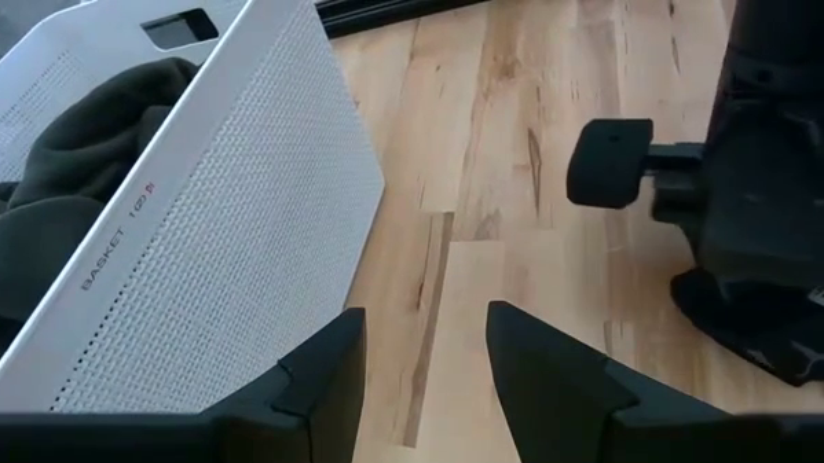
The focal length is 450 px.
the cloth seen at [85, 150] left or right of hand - left
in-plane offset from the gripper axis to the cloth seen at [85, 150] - left by 19.1 cm and up by 2.2 cm
